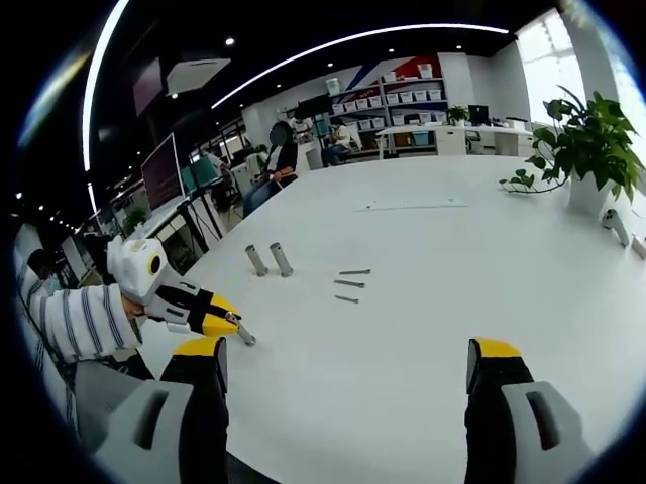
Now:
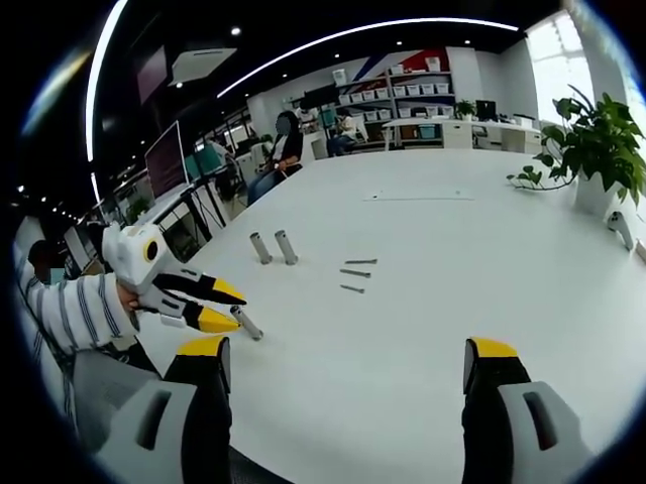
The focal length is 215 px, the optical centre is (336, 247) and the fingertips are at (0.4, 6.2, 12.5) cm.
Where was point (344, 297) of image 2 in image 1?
[339, 307]
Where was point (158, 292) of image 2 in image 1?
[162, 302]
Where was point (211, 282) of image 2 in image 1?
[209, 297]
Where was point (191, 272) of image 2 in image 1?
[189, 286]
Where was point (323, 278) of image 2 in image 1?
[318, 289]
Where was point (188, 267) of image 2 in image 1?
[186, 281]
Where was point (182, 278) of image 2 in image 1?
[181, 291]
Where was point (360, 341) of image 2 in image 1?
[355, 350]
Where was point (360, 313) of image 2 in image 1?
[355, 322]
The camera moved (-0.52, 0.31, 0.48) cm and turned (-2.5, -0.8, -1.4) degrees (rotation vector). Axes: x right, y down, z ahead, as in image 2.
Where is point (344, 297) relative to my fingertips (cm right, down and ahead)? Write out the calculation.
Match in image 1: (339, 307)
Lens distortion: small
With the camera's turn undone = (339, 307) rotated by (2.5, 0.8, 1.4) degrees = (341, 297)
Shift in x = 341 - 344 = -3 px, too small to triangulate
Estimated depth ≈ 29.6 cm
Right of the camera ≈ 1.2 cm
Down from the camera ≈ 7.1 cm
From the fingertips = (right, down, depth) - fingertips = (1.2, 7.1, 29.6) - (0.4, 6.2, 12.5) = (0.8, 0.9, 17.1) cm
Between the fingers? no
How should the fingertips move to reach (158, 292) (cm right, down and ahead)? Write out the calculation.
Match in image 1: (162, 302)
Lens distortion: too large to triangulate
Estimated depth ≈ 18.3 cm
Right of the camera ≈ -20.8 cm
Down from the camera ≈ 5.4 cm
From the fingertips = (right, down, depth) - fingertips = (-20.8, 5.4, 18.3) - (0.4, 6.2, 12.5) = (-21.2, -0.8, 5.8) cm
Between the fingers? no
